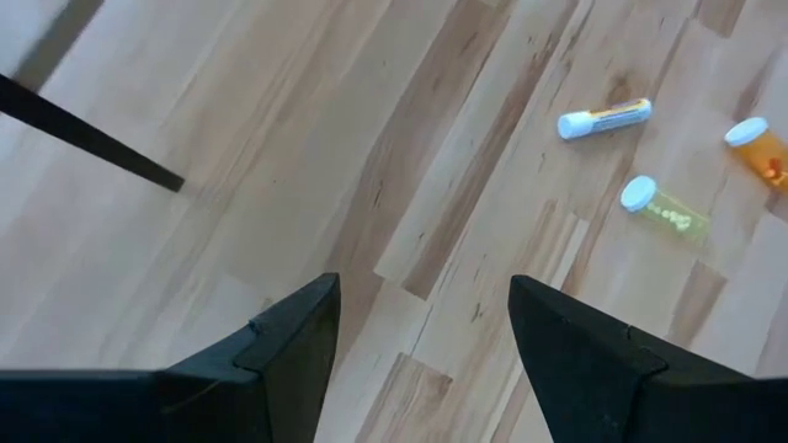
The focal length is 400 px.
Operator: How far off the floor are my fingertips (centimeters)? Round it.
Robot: 18 centimeters.
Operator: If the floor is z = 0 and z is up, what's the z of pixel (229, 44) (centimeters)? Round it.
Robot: 0 centimeters.
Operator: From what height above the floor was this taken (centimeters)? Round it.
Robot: 29 centimeters.
